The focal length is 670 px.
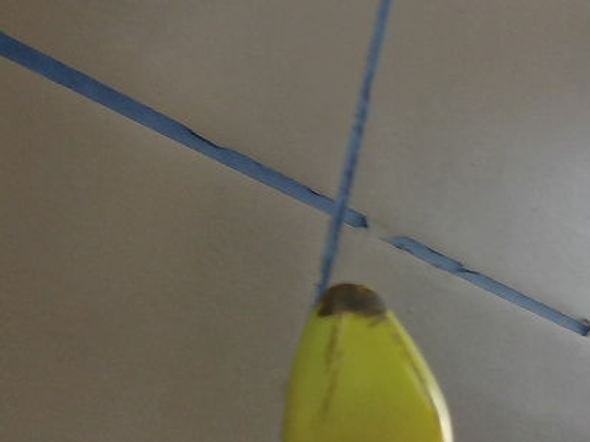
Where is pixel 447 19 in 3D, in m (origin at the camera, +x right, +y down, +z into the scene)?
(0.112, -0.148, 0.489)

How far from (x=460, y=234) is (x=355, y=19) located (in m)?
0.173

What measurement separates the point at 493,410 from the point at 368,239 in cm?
18.2

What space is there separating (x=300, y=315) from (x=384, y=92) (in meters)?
0.161

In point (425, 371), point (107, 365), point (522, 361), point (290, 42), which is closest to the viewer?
point (425, 371)

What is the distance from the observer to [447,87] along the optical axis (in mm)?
488

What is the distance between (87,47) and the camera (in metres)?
0.326

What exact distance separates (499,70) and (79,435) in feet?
1.313

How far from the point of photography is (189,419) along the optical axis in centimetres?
35.5

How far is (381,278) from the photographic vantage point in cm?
44.2

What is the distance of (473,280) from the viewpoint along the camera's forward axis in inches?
19.73

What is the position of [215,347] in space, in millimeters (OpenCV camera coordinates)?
(-43, 68, 366)

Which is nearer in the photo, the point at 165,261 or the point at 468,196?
the point at 165,261

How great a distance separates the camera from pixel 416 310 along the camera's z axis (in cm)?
46.2

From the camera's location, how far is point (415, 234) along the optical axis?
0.463 meters

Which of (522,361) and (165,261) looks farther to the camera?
(522,361)

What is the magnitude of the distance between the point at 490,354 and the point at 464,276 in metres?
0.066

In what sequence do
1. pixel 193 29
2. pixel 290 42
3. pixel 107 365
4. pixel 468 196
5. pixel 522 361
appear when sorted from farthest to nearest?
1. pixel 522 361
2. pixel 468 196
3. pixel 290 42
4. pixel 193 29
5. pixel 107 365

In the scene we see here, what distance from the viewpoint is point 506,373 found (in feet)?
1.713

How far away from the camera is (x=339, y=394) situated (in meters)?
0.125

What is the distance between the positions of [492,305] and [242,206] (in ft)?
0.775

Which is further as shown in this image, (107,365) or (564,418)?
(564,418)

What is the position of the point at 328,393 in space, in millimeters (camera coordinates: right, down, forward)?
(6, 32, 126)
